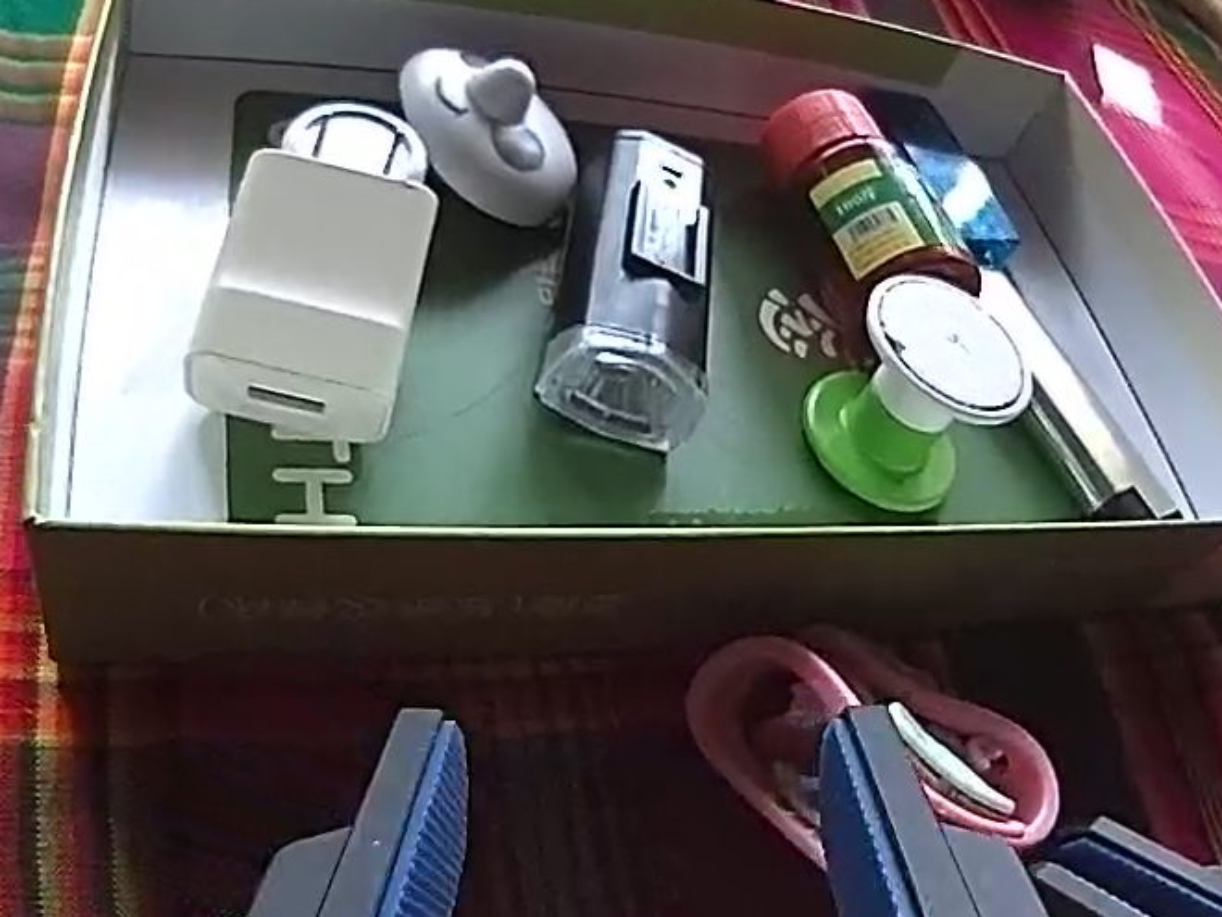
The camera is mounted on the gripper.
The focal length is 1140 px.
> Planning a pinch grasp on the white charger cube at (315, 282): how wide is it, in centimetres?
3.2 centimetres wide.
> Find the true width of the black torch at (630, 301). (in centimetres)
Probably around 2.6 centimetres.
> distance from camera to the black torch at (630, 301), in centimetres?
Approximately 19.4 centimetres.
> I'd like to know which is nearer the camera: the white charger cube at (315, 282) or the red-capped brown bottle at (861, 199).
The white charger cube, it seems.
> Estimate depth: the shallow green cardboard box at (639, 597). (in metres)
Close to 0.161 metres.
